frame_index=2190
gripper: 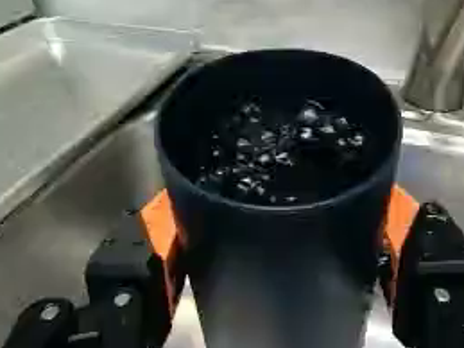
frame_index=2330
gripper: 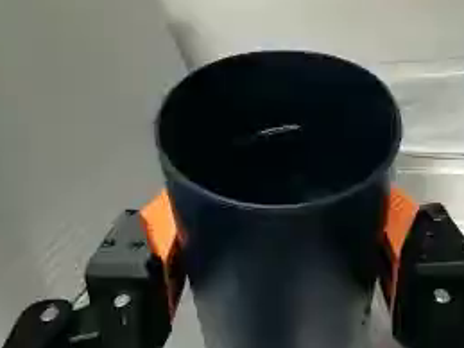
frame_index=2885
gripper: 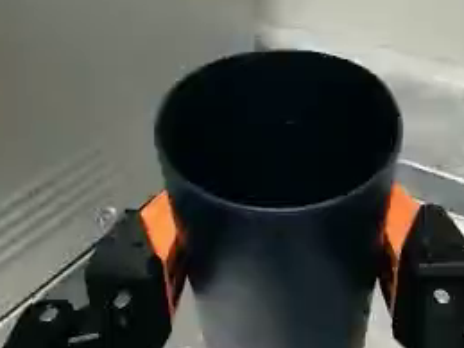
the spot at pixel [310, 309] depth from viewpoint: 12.7 cm
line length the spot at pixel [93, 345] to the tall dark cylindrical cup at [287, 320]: 5.3 cm
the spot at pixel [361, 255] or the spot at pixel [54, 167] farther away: The spot at pixel [54, 167]
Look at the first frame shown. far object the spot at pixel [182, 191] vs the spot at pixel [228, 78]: The spot at pixel [228, 78]
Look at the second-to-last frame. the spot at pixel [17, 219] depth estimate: 38.9 cm
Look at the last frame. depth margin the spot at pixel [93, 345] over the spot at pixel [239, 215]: 2.2 cm
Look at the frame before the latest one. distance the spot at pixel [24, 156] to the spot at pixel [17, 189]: 2.7 cm
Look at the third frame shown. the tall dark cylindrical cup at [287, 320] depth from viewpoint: 13.0 cm
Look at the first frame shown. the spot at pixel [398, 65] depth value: 43.1 cm
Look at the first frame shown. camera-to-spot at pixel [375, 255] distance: 12.2 cm
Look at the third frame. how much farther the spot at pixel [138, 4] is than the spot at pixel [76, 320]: 12.3 cm
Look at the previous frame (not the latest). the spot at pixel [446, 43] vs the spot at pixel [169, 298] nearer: The spot at pixel [169, 298]
